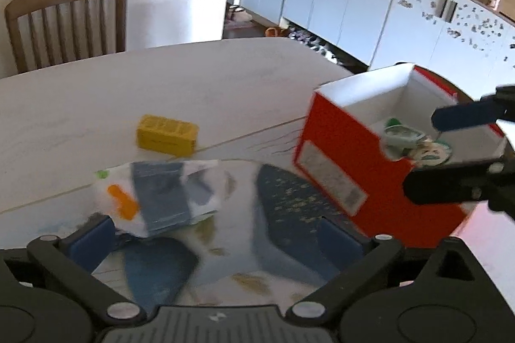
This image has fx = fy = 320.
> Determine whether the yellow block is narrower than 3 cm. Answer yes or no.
no
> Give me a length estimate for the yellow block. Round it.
7 cm
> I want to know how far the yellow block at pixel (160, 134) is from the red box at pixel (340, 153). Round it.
20 cm
